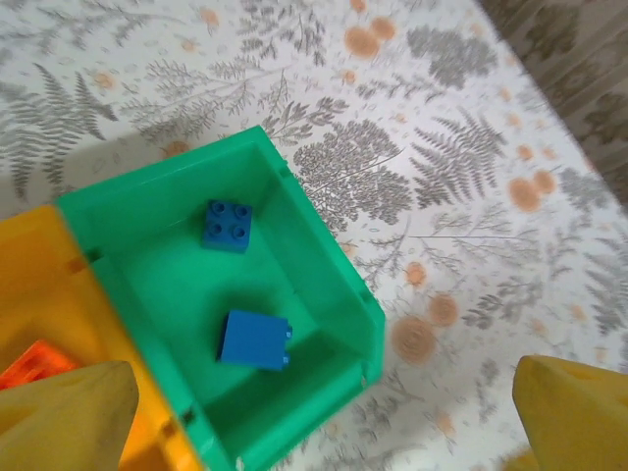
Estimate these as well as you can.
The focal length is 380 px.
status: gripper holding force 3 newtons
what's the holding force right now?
3 newtons
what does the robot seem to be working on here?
it looks like it's sorting toy blocks into bins by color.
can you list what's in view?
there's a green bin with two blue blocks, an orange bin with something red in it, a patterned tablecloth and yellow gripper fingers.
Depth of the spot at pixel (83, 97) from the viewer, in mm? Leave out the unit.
287
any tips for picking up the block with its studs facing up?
close the fingers on two opposite flat sides and lift it straight up.
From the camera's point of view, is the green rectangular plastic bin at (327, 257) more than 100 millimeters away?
Yes.
